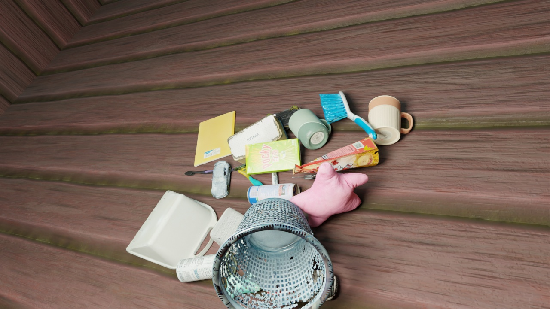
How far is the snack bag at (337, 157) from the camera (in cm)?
98.3
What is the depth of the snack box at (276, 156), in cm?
110.6
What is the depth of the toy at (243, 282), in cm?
93.1
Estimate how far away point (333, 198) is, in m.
0.88
